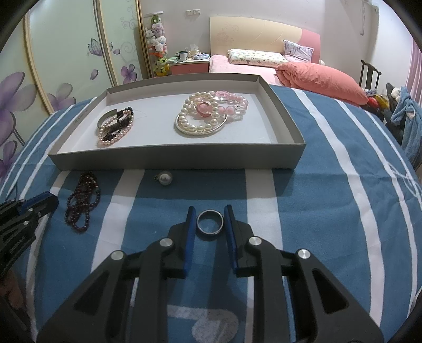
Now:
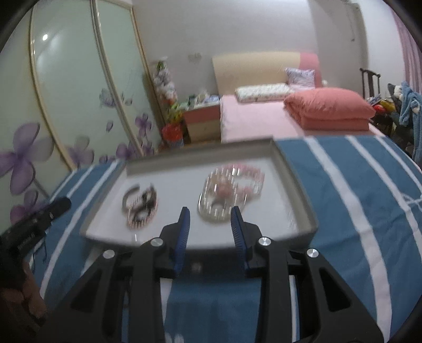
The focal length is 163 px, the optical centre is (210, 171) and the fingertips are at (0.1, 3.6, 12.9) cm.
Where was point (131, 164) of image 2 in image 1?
[111, 93]
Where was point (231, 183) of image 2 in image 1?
[212, 104]
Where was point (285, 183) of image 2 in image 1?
[269, 112]
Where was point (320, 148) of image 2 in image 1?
[307, 99]
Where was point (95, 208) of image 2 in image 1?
[68, 132]
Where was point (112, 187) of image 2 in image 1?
[88, 114]
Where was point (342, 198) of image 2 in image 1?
[328, 139]
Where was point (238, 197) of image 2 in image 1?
[219, 115]
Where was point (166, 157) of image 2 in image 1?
[147, 85]
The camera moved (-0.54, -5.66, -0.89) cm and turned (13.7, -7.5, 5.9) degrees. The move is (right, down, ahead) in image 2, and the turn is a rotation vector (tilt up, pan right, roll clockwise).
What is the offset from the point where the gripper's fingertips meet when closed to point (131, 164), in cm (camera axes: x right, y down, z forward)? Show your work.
Match in image 1: (111, 93)
Lens distortion: too large to triangulate
Depth by eye ≈ 31.7 cm
Right of the camera ≈ -16.9 cm
Down from the camera ≈ -1.5 cm
From the fingertips = (right, down, depth) - fingertips = (-16.9, -1.5, 31.7) - (0.1, 3.6, 12.9) = (-17.0, -5.1, 18.8) cm
Between the fingers? no
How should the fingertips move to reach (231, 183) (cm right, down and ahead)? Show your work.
Match in image 1: (212, 104)
Lens distortion: too large to triangulate
Depth by eye ≈ 22.2 cm
Right of the camera = (x - centre x) * depth / focal length = (231 - 210) * 22.2 / 163 = 2.9 cm
Down from the camera = (y - centre y) * depth / focal length = (183 - 171) * 22.2 / 163 = 1.6 cm
From the fingertips = (right, down, depth) - fingertips = (2.9, 1.6, 22.2) - (0.1, 3.6, 12.9) = (2.8, -2.0, 9.3) cm
Between the fingers? no
